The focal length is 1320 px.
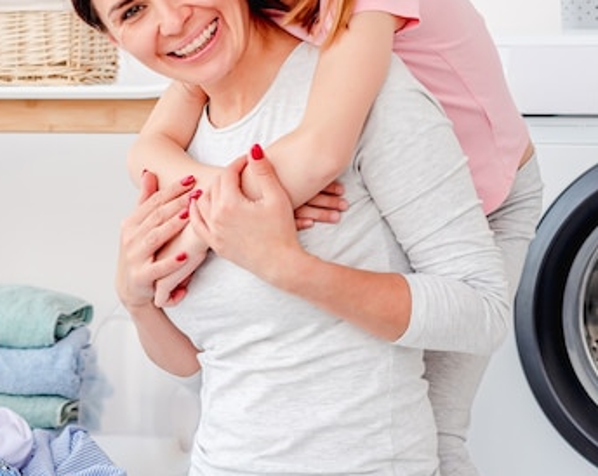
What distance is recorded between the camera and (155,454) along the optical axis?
2043 millimetres

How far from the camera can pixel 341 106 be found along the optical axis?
3.48 feet

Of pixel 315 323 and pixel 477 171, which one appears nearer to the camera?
pixel 315 323

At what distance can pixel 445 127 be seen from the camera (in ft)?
3.71

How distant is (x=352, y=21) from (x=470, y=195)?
0.59ft

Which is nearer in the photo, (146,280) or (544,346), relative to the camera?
(146,280)

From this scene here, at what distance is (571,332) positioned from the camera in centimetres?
173

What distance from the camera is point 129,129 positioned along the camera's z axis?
1.99 meters

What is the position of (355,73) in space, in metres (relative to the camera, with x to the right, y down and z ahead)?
(0.05, -0.13, 1.08)

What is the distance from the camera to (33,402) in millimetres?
1936

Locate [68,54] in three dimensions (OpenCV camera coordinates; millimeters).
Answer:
(-356, -283, 2018)

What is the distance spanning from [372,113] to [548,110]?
0.66 metres

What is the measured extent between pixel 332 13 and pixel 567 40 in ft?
2.17

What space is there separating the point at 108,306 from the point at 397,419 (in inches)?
58.0

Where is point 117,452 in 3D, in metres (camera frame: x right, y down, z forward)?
(-0.28, 0.33, 2.05)

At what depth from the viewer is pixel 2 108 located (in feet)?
6.80

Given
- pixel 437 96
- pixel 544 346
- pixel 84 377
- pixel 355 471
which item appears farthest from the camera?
pixel 84 377

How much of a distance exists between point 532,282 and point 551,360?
0.34 feet

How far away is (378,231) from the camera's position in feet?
3.70

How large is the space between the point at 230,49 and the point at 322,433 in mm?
336

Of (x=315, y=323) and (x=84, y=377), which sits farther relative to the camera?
(x=84, y=377)

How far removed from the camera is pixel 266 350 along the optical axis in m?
1.11

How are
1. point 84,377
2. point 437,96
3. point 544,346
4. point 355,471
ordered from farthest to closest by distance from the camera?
point 84,377 > point 544,346 > point 437,96 > point 355,471
